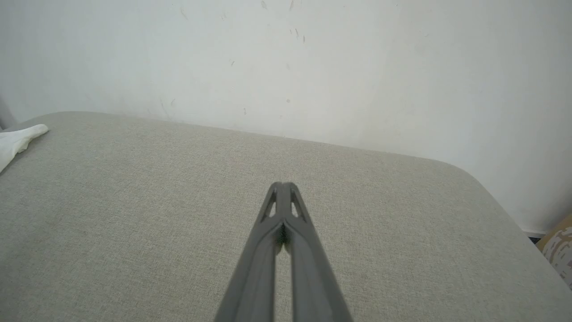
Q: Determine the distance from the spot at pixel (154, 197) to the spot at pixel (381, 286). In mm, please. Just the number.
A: 305
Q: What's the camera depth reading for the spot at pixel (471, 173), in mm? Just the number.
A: 614
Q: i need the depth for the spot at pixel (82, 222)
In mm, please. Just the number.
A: 264
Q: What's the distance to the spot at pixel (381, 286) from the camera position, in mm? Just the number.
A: 235
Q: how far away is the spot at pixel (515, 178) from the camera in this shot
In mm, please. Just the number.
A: 599
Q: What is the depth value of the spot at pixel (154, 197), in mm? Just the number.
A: 303
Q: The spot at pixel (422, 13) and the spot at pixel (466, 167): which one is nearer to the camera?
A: spot at pixel (422, 13)
